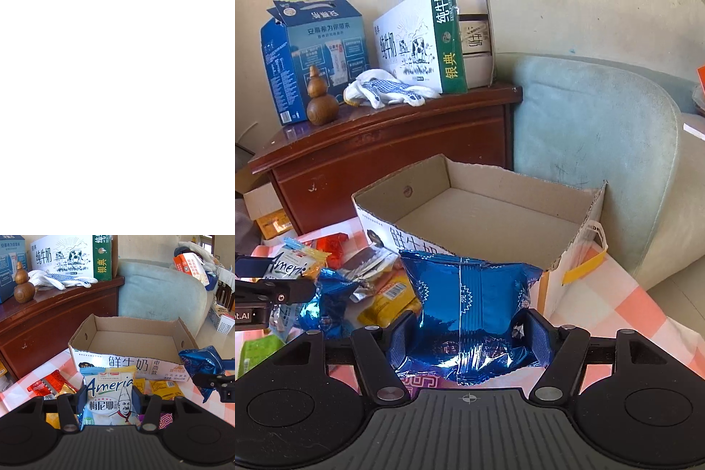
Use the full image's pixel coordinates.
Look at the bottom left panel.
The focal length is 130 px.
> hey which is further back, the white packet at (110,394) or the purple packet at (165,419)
The purple packet.
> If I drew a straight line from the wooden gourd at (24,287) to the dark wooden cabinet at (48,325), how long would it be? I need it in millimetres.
120 millimeters.
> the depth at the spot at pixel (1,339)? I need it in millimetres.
216 millimeters.
